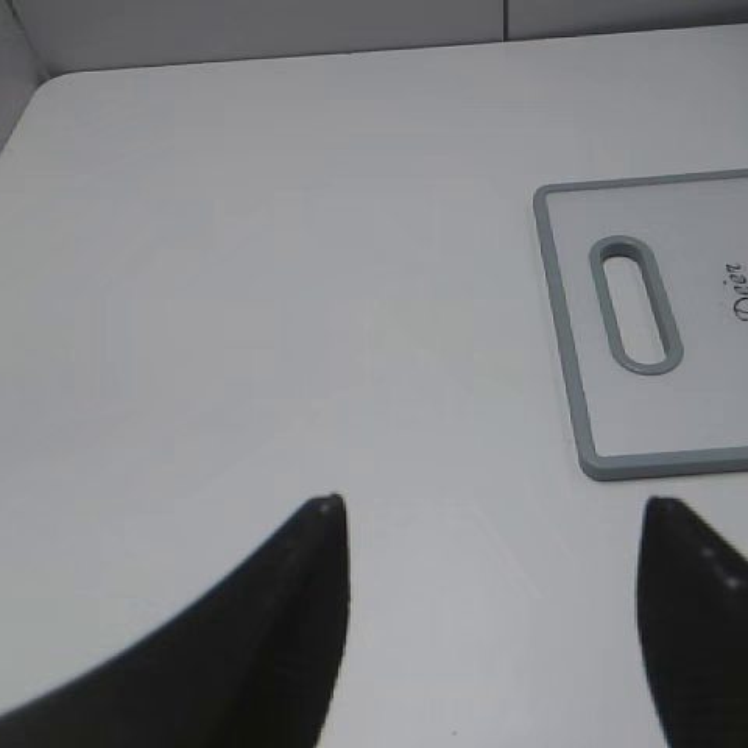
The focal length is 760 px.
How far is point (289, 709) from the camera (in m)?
0.090
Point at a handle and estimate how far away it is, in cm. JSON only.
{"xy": [627, 248], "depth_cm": 48.0}
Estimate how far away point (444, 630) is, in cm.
33.5
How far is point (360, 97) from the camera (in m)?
0.608
